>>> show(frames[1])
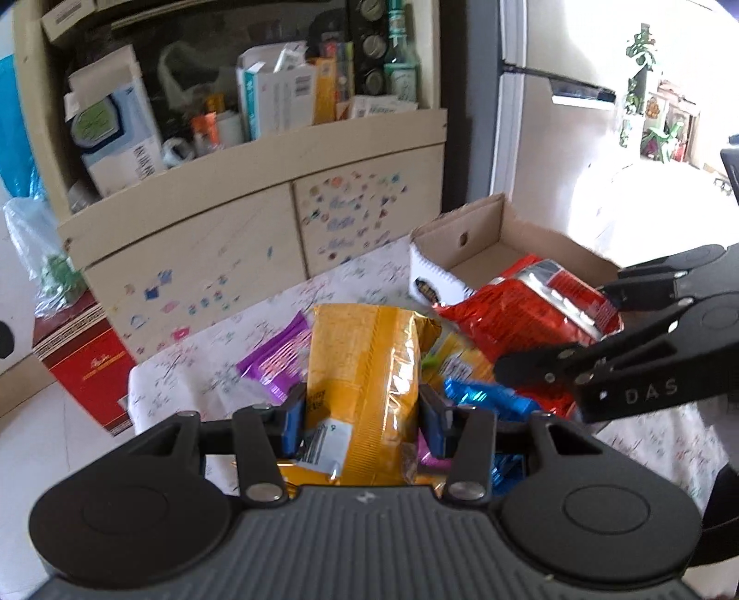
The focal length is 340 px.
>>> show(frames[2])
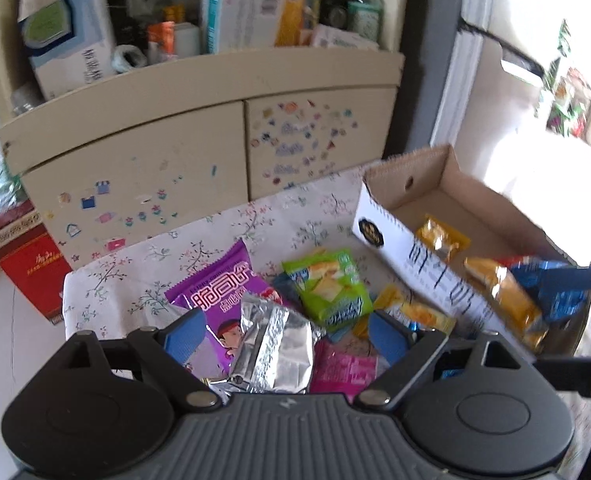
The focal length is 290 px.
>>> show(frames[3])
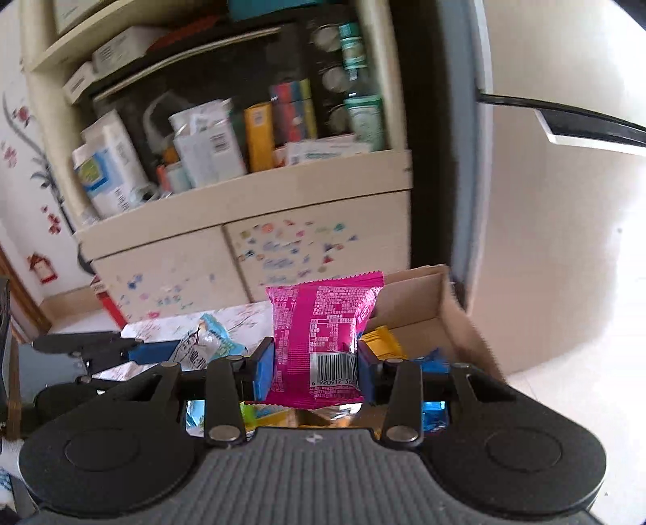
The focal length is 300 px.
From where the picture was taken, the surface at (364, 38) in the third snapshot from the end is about 16 inches away.
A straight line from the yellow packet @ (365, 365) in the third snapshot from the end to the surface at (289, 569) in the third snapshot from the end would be 3 inches long.
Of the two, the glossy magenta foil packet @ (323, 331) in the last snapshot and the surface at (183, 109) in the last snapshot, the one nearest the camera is the glossy magenta foil packet @ (323, 331) in the last snapshot.
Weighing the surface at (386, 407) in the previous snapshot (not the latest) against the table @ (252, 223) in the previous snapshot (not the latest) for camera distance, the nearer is the surface at (386, 407) in the previous snapshot (not the latest).
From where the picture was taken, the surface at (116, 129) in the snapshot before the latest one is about 9 inches away.
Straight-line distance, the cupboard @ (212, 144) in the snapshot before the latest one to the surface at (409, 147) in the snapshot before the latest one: 16 inches.
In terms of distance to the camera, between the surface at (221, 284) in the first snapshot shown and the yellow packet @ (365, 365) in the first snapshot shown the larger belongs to the surface at (221, 284) in the first snapshot shown.
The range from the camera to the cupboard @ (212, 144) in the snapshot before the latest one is 12 inches.
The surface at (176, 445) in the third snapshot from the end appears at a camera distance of 3 inches.
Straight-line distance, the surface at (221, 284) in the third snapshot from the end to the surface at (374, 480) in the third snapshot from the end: 14 inches.
